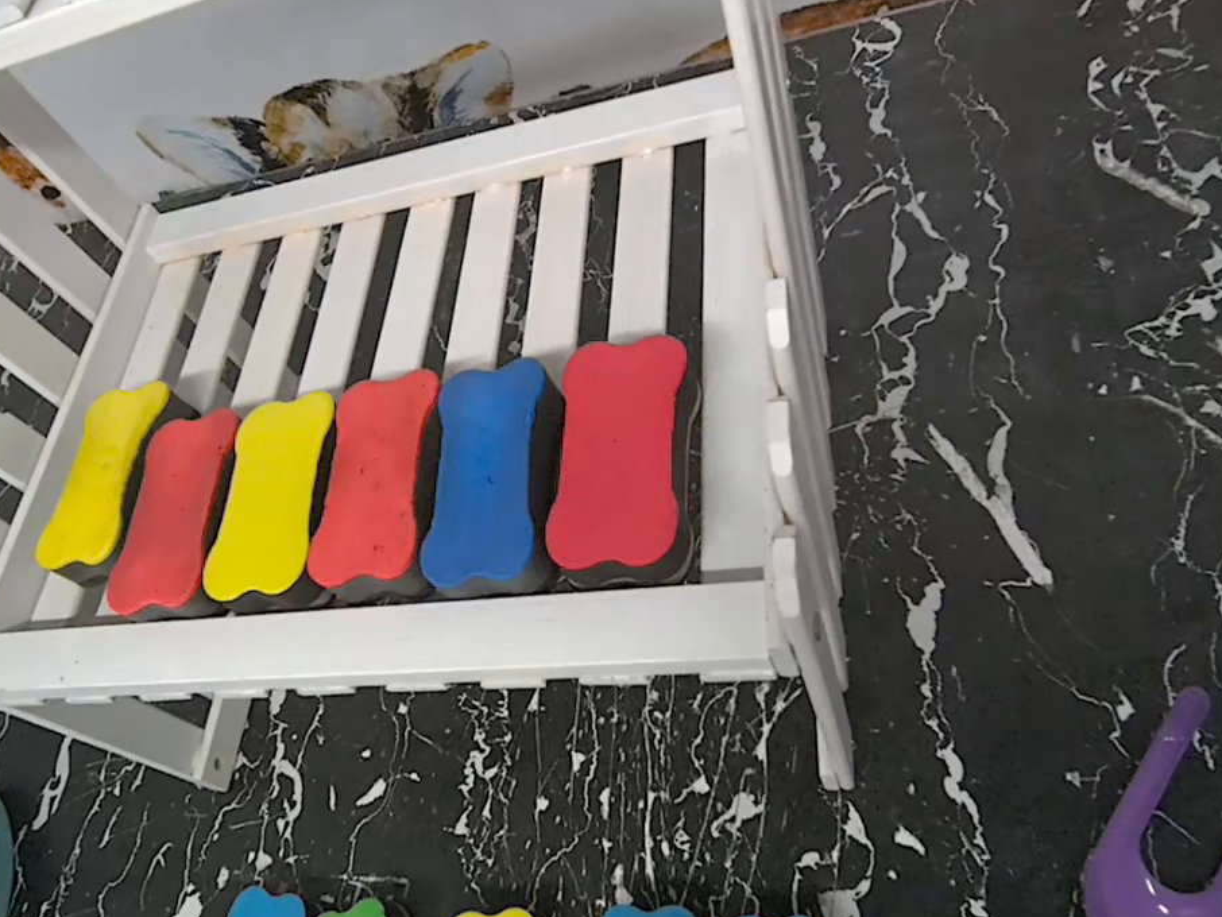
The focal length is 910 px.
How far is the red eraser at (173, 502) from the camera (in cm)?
31.0
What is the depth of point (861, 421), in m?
0.408
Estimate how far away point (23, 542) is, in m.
0.337
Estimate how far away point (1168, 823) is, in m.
0.301
